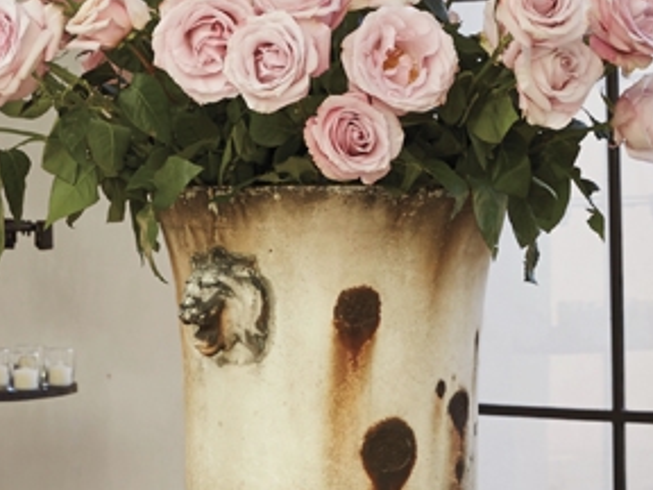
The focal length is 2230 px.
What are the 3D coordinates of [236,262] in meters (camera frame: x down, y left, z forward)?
(0.01, 0.06, 1.59)

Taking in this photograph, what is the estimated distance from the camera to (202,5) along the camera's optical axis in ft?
4.96

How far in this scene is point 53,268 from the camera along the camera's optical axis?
10.4 ft

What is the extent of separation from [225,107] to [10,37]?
0.16 m

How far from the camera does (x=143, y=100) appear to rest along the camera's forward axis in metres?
1.58

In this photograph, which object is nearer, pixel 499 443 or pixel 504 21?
pixel 504 21

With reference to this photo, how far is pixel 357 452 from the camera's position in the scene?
5.26ft

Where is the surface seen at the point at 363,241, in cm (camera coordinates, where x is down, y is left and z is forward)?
(0, -3, 157)

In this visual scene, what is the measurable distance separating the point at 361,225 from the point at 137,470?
1547 mm

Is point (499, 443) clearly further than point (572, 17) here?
Yes

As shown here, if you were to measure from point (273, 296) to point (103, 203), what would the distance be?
143 cm

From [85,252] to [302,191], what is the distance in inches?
62.1

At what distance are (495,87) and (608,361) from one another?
133cm

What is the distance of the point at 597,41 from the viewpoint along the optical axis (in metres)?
1.54

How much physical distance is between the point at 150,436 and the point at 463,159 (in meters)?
1.52

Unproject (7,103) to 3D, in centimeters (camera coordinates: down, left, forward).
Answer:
(-10, 23, 161)

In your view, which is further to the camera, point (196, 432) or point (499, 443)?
point (499, 443)

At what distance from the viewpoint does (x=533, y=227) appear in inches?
63.1

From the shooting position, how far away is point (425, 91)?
4.91ft

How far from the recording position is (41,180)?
3.09 meters

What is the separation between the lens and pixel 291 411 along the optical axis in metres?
1.60
